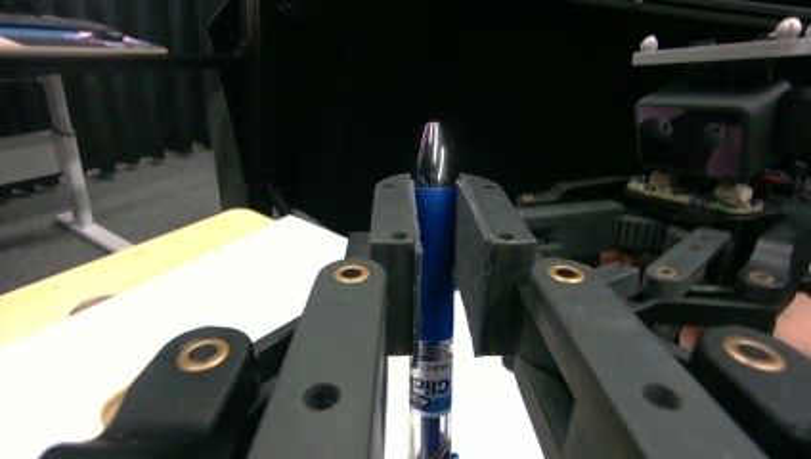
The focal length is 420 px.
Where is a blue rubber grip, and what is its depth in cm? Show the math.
Location: (435, 197)
Endpoints: (436, 188), (436, 339)
Span in the image = 339 - 188 = 151 px
True span ≈ 3.7 cm
Depth = focal length * true span / span in the image = 420 * 3.7 / 151 = 10.3 cm
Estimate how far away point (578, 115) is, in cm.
82.1
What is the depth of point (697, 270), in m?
0.121
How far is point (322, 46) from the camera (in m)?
1.113
